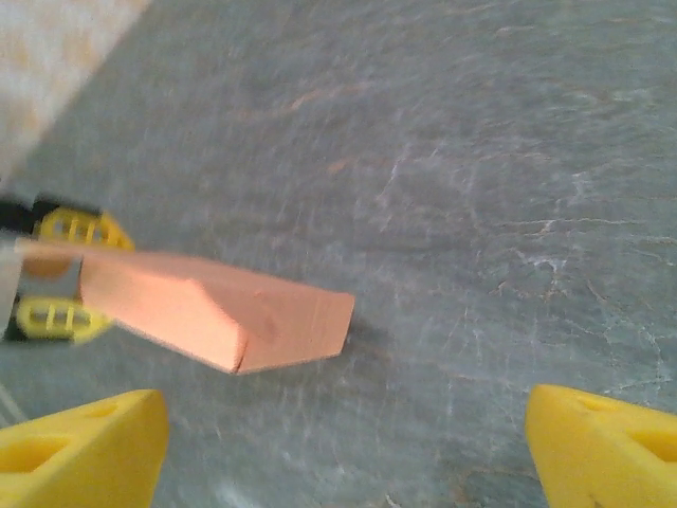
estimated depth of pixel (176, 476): 324 millimetres
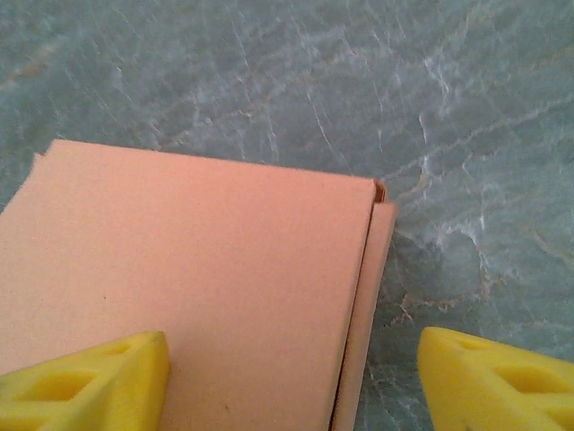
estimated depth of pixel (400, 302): 142 millimetres
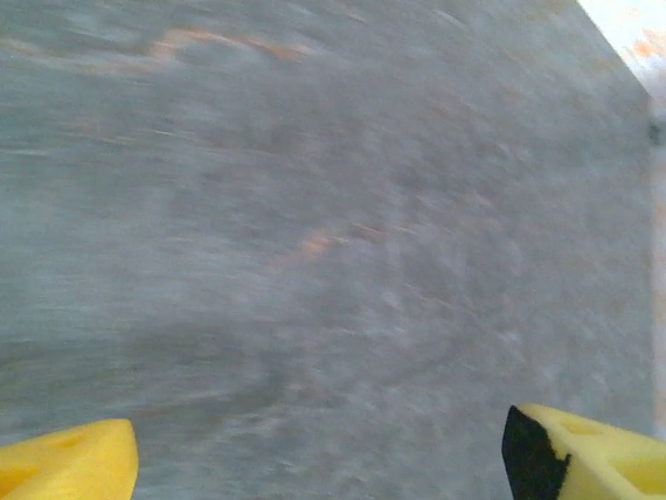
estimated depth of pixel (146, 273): 180 millimetres
